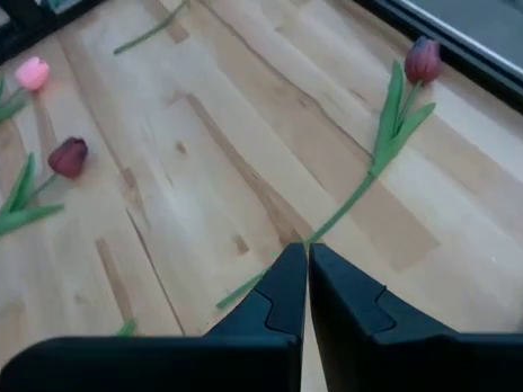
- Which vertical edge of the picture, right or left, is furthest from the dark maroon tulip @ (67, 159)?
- Right.
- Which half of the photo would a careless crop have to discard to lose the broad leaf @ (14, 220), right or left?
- Left.
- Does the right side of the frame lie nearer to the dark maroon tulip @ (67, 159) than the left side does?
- No.
